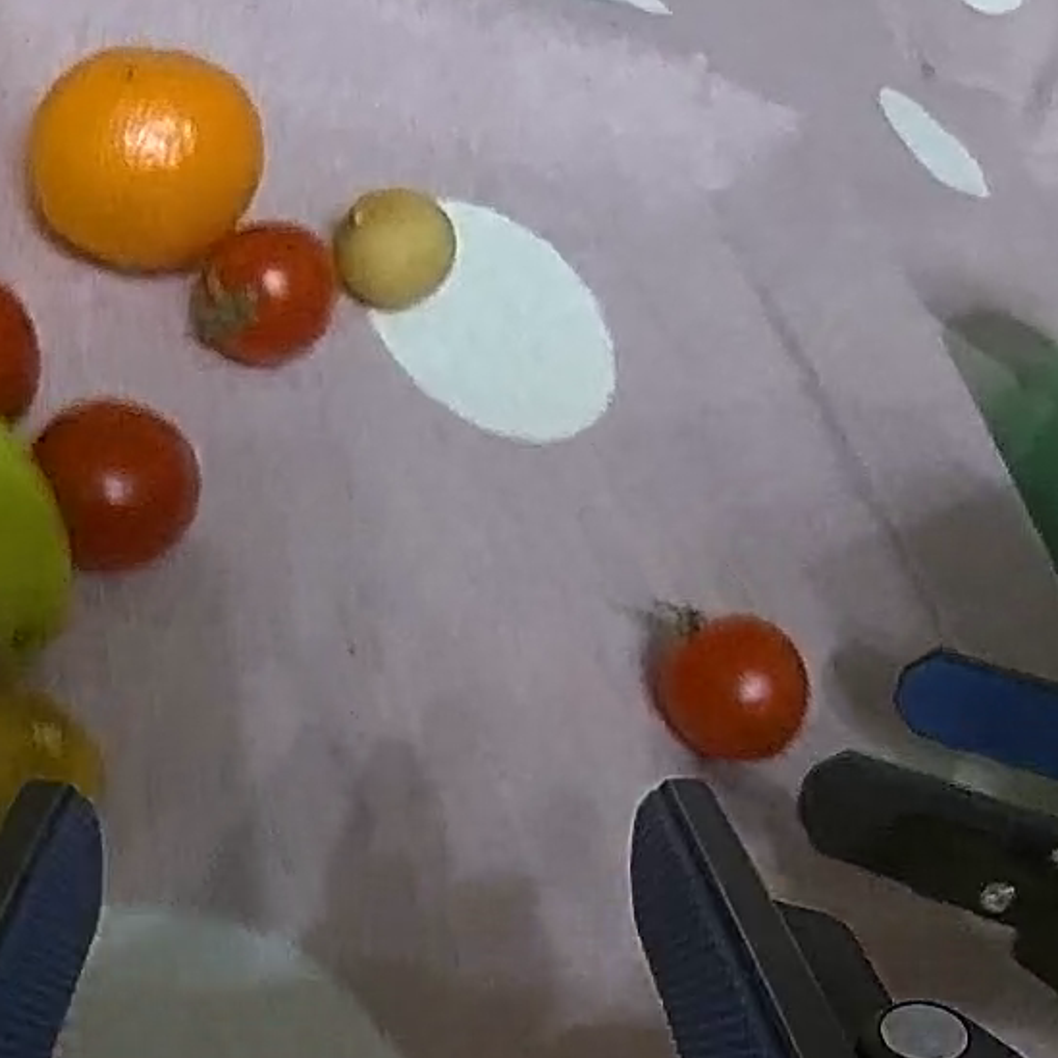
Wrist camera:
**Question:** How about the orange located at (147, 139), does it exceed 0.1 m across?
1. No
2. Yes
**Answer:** 1.

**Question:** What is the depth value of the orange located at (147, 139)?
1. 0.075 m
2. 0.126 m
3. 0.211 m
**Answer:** 3.

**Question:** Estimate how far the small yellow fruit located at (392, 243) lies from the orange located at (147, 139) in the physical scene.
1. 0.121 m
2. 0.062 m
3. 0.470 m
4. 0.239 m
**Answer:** 2.

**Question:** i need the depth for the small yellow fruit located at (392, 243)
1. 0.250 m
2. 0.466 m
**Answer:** 1.

